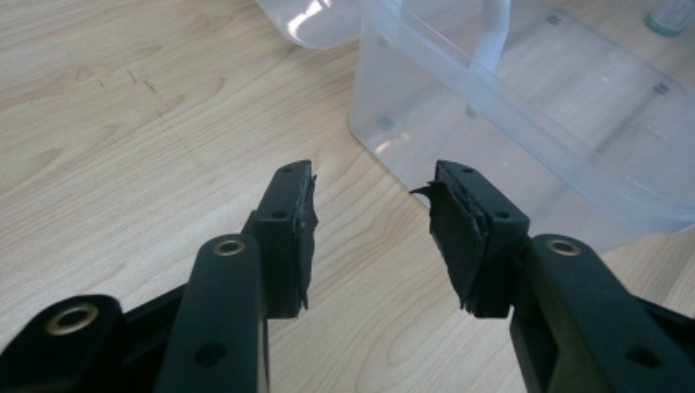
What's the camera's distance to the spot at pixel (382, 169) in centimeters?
24.5
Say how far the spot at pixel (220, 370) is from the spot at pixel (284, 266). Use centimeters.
3.4
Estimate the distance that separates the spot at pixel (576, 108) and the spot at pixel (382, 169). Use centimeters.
19.0
